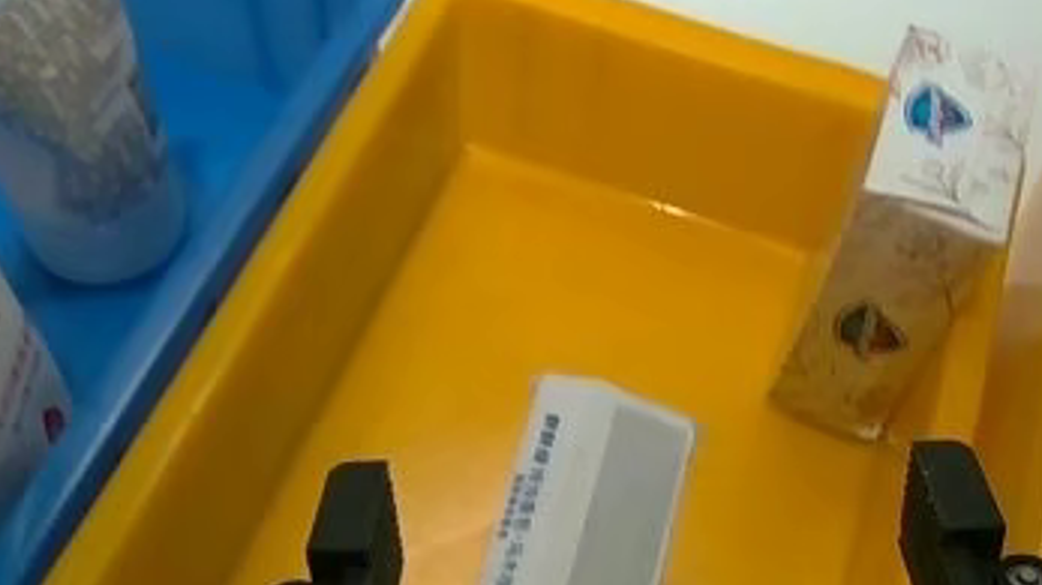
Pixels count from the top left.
the tan box longest dimension ... 0.111 m
camera range to the tan box ... 0.290 m
required jaw opening for the tan box ... 0.031 m
